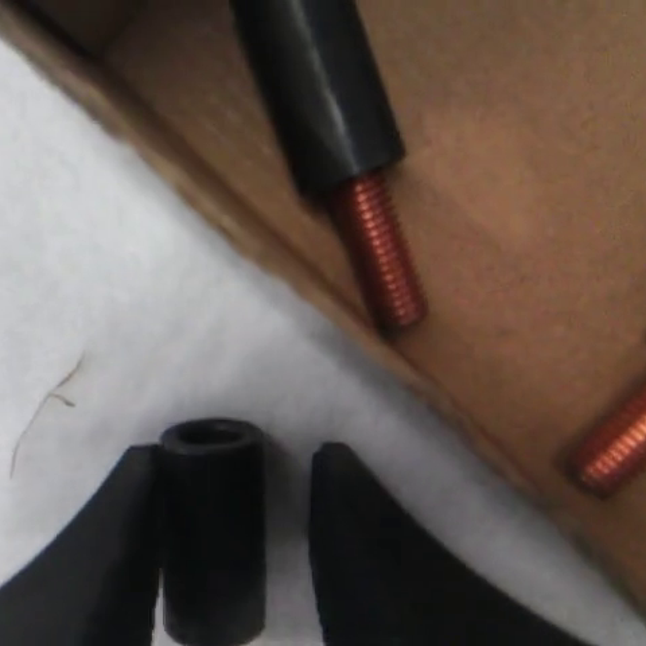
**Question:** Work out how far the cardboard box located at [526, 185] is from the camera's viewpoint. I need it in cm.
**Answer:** 11.4 centimeters.

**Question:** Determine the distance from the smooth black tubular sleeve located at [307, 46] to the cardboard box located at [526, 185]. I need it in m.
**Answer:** 0.045 meters.

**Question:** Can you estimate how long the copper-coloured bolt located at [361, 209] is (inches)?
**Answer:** 1.0 inches.

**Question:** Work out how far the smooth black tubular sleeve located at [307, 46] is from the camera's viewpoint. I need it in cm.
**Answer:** 10.1 centimeters.

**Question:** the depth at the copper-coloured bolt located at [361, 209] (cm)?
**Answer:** 10.7 centimeters.

